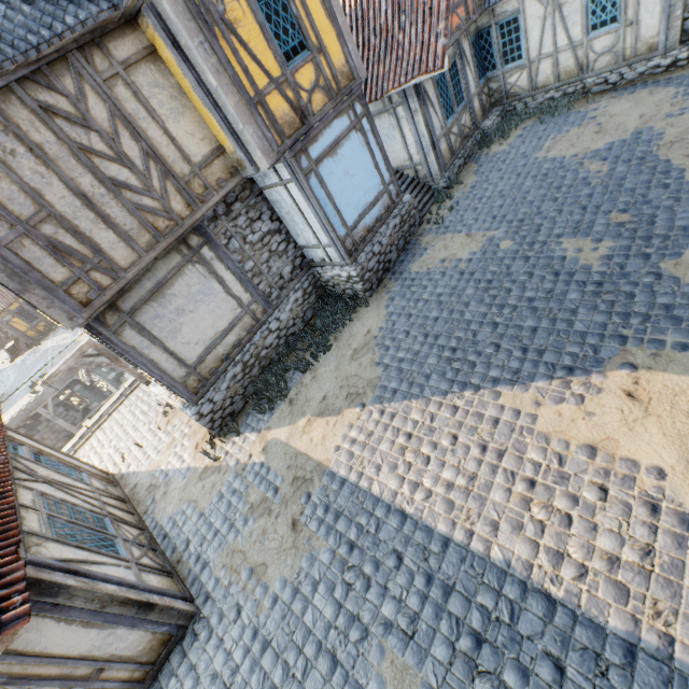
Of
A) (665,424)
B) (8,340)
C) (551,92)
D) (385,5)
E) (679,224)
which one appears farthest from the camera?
(8,340)

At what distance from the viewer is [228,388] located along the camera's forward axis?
8516 millimetres

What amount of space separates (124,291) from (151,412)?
559 cm

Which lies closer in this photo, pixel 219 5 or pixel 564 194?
pixel 219 5

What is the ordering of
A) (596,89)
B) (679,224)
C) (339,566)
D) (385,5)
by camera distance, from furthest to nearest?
(596,89) → (385,5) → (679,224) → (339,566)

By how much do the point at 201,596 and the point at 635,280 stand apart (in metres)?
9.38

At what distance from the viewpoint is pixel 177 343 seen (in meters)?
7.68

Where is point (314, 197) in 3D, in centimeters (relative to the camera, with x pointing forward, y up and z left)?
(784, 334, 67)

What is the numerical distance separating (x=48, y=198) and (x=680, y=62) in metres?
15.5

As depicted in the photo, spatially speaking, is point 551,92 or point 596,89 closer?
point 596,89

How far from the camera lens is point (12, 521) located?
470 centimetres

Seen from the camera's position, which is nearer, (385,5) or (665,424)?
(665,424)

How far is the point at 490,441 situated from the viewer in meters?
5.40

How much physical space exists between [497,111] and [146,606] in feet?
54.9

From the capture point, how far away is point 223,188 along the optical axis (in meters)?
7.27

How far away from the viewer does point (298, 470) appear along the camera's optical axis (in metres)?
6.78

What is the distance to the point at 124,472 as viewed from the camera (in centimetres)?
956

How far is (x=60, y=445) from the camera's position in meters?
18.3

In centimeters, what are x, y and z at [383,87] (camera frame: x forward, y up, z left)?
(959, 715, -109)

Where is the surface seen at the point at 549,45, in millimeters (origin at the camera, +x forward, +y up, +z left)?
(10789, 9356, -6423)

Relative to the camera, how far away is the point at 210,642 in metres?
5.43

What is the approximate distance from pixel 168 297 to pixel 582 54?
13946mm

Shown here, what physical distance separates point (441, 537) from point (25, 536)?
18.9 ft
